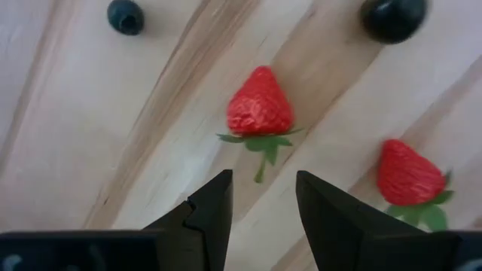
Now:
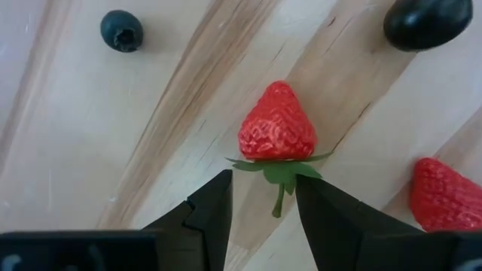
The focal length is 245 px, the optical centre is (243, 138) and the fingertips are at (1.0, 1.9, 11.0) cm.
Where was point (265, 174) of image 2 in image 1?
[248, 145]
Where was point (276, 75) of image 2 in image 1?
[261, 60]
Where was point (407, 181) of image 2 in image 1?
[375, 160]
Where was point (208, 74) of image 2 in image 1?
[201, 57]
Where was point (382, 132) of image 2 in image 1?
[355, 114]
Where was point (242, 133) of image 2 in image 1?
[229, 110]
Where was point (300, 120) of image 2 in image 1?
[278, 99]
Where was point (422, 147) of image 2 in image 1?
[390, 129]
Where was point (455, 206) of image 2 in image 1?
[410, 180]
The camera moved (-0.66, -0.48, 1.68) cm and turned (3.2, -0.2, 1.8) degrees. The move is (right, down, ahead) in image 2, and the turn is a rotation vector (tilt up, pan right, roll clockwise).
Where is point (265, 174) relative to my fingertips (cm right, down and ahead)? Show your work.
Match in image 1: (248, 145)
Lens distortion: small
Without the rotation = (248, 145) rotated by (-3.2, 0.2, -1.8) degrees = (249, 159)
Parallax in x = 249 - 265 = -16 px
Pixels from centre = 249 - 243 = 6 px
Depth = (focal length × move right - pixels from centre × move ahead) / parallax = (245 × (-0.66) - 6 × 1.68) / (-16) = (-161.7 - 10.08) / (-16) = -171.78 / (-16) = 10.7 cm
Right of the camera = (x - centre x) × depth / focal length = (265 - 243) × 10.7 / 245 = 1.0 cm
Down from the camera = (y - centre y) × depth / focal length = (174 - 138) × 10.7 / 245 = 1.6 cm
From the fingertips = (right, down, depth) - fingertips = (1.0, 1.6, 10.7) - (1.0, 1.9, 11.0) = (0.0, -0.3, -0.3) cm
Between the fingers? yes
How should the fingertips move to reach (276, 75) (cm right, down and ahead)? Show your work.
Match in image 1: (261, 60)
Lens distortion: small
Without the rotation = (261, 60) rotated by (-3.2, 0.2, -1.8) degrees = (259, 74)
Parallax in x = 259 - 276 = -17 px
Pixels from centre = 259 - 243 = 16 px
Depth = (focal length × move right - pixels from centre × move ahead) / parallax = (245 × (-0.66) - 16 × 1.68) / (-17) = (-161.7 - 26.88) / (-17) = -188.58 / (-17) = 11.1 cm
Right of the camera = (x - centre x) × depth / focal length = (276 - 243) × 11.1 / 245 = 1.5 cm
Down from the camera = (y - centre y) × depth / focal length = (75 - 138) × 11.1 / 245 = -2.9 cm
From the fingertips = (right, down, depth) - fingertips = (1.5, -2.9, 11.1) - (1.0, 1.9, 11.0) = (0.5, -4.8, 0.1) cm
Between the fingers? no
